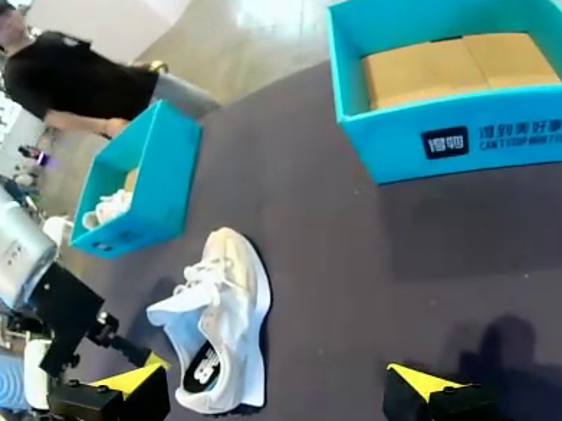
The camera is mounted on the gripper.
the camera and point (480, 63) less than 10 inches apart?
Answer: No.
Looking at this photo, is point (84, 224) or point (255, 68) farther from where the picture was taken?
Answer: point (255, 68)
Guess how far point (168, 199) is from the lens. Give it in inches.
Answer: 23.9
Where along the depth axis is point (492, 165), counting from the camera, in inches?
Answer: 12.9
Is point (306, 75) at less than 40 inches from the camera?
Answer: Yes.
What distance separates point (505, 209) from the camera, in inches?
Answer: 12.0
